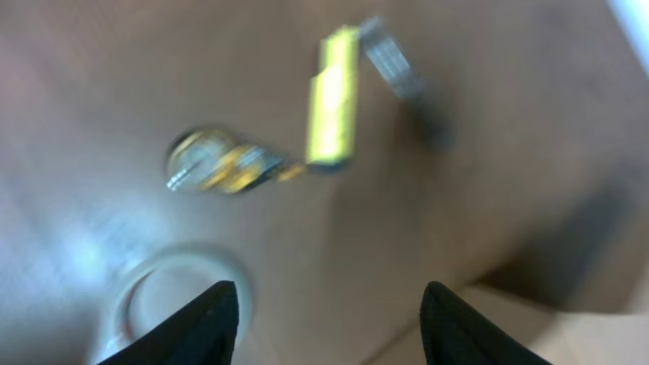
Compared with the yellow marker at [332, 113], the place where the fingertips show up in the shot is lower.
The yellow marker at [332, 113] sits 205 millimetres from the gripper's fingertips.
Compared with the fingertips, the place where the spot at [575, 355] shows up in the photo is lower.
